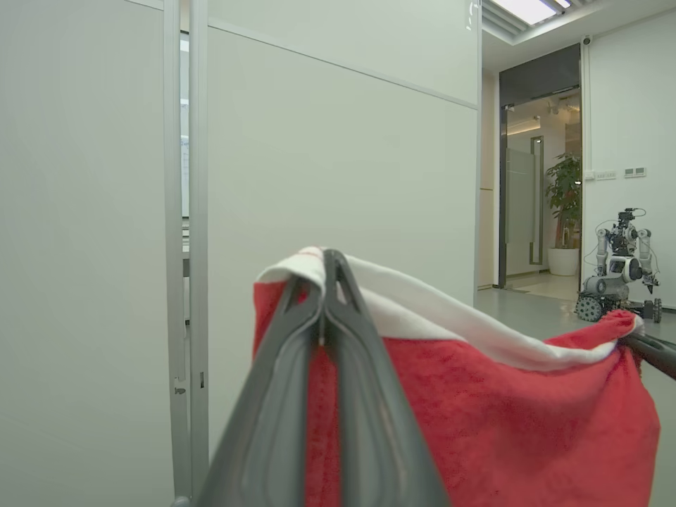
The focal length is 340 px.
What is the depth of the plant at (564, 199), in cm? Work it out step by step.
Physical span ~ 111.1 cm
Opposite edges: (564, 153), (564, 248)
Apparent span = 248 - 153 = 95 px
Distance from the camera = focal length * physical span / apparent span = 340 * 111.1 / 95 = 397.6 cm
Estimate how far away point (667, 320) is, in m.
2.772
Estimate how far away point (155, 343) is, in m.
0.684
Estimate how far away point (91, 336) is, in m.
0.625
